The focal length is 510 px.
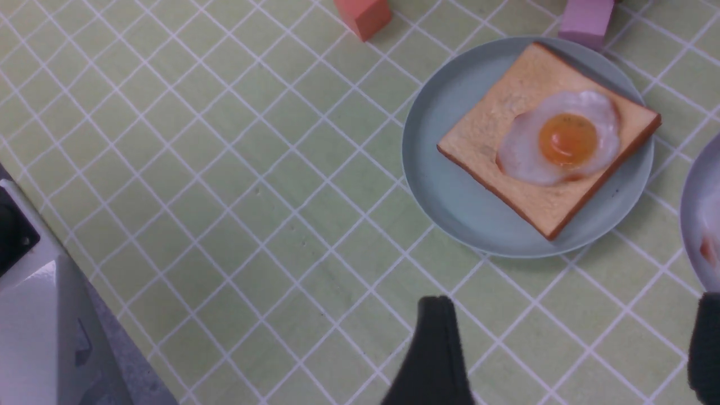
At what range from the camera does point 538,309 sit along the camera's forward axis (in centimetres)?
37.5

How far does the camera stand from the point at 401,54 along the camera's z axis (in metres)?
0.468

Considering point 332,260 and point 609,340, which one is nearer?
point 609,340

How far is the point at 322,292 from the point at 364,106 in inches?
6.72

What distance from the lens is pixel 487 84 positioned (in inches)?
17.24

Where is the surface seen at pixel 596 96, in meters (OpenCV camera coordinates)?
(0.166, -0.085, 0.377)

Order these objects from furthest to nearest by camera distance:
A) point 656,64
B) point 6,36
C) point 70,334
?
point 6,36 > point 70,334 > point 656,64

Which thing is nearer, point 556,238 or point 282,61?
point 556,238

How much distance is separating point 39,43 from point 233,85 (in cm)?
25.3

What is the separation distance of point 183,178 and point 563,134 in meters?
0.329

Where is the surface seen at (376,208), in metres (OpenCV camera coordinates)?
(0.005, -0.002, 0.425)

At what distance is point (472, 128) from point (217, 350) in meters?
0.272

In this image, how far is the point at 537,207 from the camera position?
377 millimetres

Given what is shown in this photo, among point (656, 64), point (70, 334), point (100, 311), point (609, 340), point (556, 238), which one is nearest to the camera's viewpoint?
point (609, 340)

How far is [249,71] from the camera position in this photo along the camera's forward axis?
1.626 ft

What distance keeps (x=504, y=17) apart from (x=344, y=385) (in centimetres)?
34.3

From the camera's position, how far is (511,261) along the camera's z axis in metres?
0.390

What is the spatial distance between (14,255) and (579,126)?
500mm

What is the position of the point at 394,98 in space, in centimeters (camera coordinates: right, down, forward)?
(2.1, -10.2, 45.5)

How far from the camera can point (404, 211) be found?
42.0cm

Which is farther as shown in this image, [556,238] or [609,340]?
[556,238]

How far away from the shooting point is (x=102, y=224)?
0.473 m

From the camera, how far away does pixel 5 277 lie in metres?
0.470
